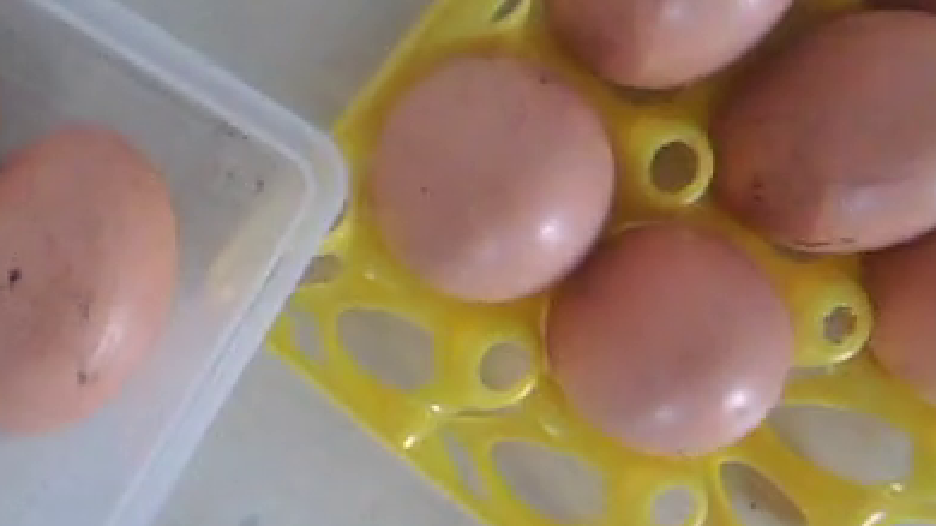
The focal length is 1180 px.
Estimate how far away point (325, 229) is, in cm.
22.3
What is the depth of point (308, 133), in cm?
25.3
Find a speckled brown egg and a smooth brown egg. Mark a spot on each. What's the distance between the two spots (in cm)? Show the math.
Speckled brown egg: pixel (493, 159), depth ≈ 19.6 cm
Smooth brown egg: pixel (882, 123), depth ≈ 20.5 cm
Offset across the image ≈ 6.8 cm
Depth offset = 20.5 - 19.6 = 0.9 cm
Distance = √(offset across the image² + depth offset²) = √(6.8² + 0.9²) = 6.9 cm
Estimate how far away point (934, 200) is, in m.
0.209
